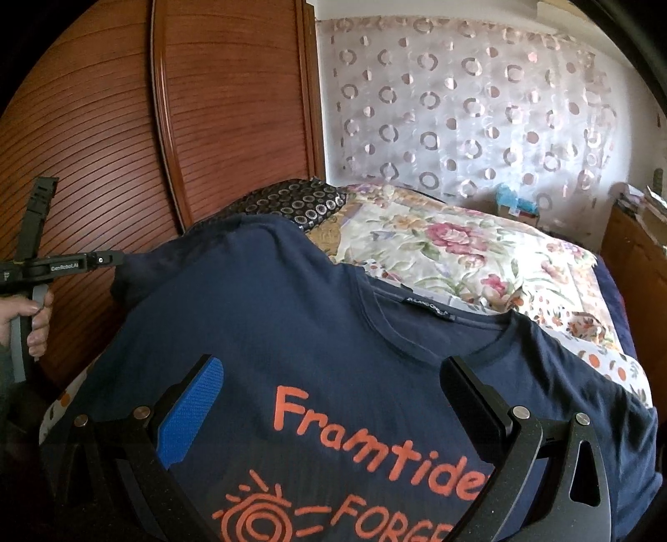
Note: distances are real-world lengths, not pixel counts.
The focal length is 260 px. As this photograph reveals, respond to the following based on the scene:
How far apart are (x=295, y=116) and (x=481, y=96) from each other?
125.9 centimetres

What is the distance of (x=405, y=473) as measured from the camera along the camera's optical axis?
0.482 ft

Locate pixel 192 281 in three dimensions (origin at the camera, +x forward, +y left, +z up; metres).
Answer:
(0.260, 0.154, 0.004)

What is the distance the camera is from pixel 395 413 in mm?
188

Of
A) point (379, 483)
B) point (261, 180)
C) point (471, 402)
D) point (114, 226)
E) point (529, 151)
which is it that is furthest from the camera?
point (529, 151)

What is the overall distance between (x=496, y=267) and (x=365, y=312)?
2.284 ft

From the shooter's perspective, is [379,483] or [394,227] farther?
[394,227]

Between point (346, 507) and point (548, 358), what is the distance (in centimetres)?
23.9

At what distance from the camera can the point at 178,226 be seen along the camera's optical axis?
729 millimetres

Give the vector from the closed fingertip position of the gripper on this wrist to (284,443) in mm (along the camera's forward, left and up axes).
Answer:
(44, 37, -86)

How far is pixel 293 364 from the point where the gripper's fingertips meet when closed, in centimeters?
11.7

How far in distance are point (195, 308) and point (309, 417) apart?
16.3cm

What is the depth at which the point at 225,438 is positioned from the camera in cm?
17.4

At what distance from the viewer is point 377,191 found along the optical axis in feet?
4.073

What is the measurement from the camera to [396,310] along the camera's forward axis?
0.280 metres

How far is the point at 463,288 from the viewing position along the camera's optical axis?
2.212ft

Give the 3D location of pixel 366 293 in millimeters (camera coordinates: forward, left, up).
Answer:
(306, -40, -10)

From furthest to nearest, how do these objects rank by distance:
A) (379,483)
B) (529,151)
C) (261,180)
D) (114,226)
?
(529,151)
(261,180)
(114,226)
(379,483)

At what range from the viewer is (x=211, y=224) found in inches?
13.45

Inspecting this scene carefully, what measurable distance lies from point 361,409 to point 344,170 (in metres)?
2.169

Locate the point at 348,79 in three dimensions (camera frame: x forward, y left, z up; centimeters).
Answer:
(154.7, -13.1, 159.4)

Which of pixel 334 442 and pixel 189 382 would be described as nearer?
pixel 189 382

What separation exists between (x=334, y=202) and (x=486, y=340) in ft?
1.085

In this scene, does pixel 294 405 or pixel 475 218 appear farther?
pixel 475 218

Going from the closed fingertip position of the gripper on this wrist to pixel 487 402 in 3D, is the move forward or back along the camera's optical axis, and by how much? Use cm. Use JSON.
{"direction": "back", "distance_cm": 5.9}

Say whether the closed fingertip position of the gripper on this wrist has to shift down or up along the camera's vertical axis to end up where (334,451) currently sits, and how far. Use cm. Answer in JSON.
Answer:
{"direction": "down", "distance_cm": 8.8}

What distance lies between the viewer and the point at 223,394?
20.7 centimetres
